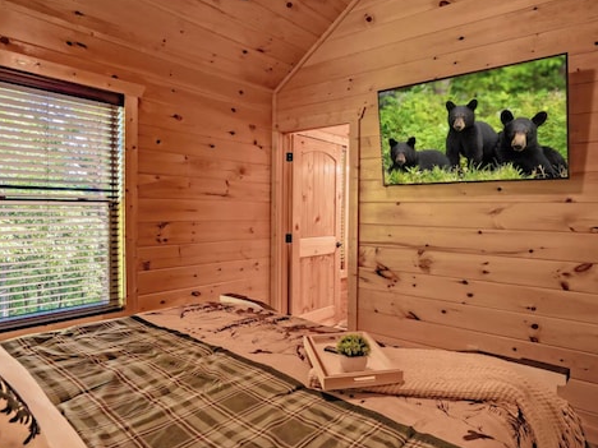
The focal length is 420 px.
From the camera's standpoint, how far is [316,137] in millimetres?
4280

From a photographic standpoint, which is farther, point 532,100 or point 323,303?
point 323,303

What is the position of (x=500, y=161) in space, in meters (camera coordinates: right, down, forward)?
(1.23, -0.38, 2.45)

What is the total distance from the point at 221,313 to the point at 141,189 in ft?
4.52

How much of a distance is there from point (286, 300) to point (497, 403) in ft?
10.1

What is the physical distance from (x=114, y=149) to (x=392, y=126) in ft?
6.41

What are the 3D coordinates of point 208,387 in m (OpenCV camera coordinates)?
(-0.28, 0.52, 1.33)

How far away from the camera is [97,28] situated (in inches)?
110

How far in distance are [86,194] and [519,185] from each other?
2782mm

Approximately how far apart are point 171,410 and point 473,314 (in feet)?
6.93

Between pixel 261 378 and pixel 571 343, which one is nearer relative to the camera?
pixel 261 378

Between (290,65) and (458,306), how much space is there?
2.53 meters

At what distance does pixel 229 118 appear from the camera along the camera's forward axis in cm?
369

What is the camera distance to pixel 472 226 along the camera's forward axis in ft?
8.80

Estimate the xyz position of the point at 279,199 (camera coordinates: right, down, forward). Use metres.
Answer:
(-0.18, -0.23, 3.98)

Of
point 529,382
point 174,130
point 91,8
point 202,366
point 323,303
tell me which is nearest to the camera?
point 529,382

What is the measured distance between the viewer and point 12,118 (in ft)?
8.35

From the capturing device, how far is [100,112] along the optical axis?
2919 millimetres

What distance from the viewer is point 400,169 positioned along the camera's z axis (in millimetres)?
2974

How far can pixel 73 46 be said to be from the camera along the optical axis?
108 inches

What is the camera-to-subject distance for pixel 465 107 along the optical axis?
99.7 inches

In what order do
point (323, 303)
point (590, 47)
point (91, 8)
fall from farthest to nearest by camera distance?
point (323, 303) > point (91, 8) > point (590, 47)

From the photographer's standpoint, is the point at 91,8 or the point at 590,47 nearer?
the point at 590,47
